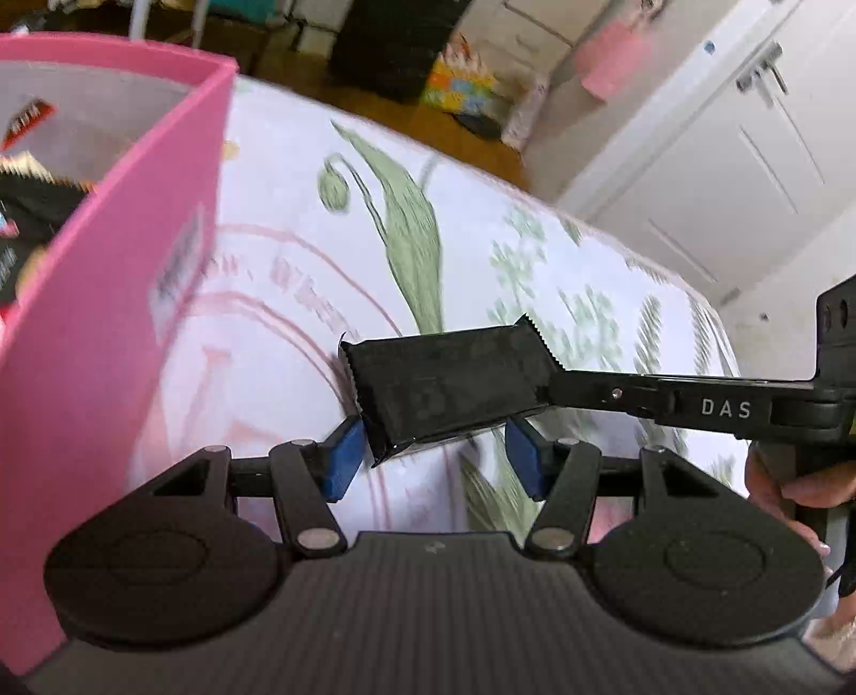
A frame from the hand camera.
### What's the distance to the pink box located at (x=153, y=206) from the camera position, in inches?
3.4 in

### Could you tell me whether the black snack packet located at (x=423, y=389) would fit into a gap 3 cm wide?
no

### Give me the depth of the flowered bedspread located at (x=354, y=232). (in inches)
9.1 in

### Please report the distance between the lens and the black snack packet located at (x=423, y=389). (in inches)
6.4 in

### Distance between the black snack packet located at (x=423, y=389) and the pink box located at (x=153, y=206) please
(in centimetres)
12.1 cm

